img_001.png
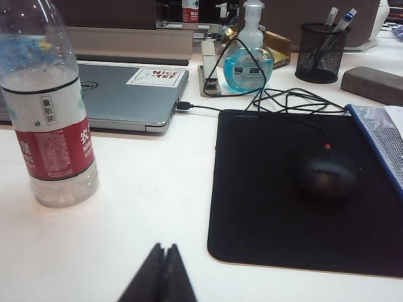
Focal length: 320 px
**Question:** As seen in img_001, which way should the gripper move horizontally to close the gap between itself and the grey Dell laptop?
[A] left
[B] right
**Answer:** A

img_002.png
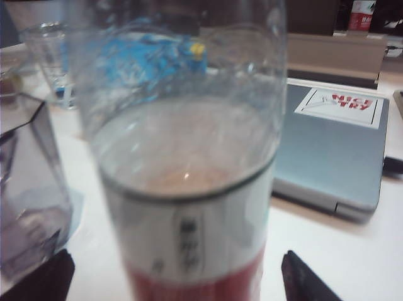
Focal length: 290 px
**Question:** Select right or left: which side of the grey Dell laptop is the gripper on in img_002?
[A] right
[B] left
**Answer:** B

